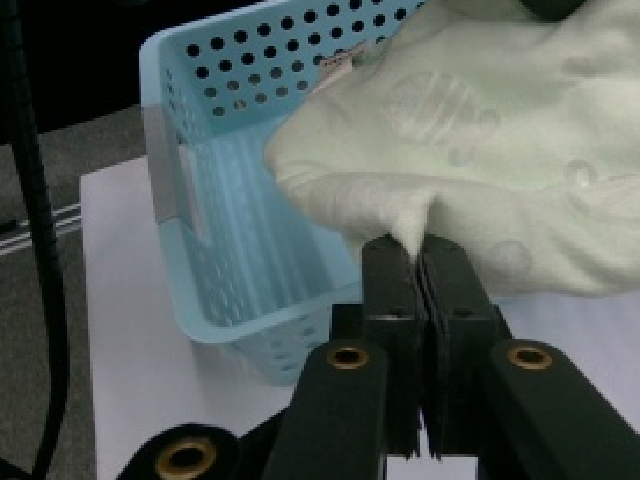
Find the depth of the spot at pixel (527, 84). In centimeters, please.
11.0 centimeters
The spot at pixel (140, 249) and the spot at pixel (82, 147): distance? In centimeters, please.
122.0 centimeters
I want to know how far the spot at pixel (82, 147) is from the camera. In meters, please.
1.401 meters
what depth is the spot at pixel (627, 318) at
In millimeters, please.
241 millimeters
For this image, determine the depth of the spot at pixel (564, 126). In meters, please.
0.102 meters
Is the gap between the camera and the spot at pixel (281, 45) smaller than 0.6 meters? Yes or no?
yes
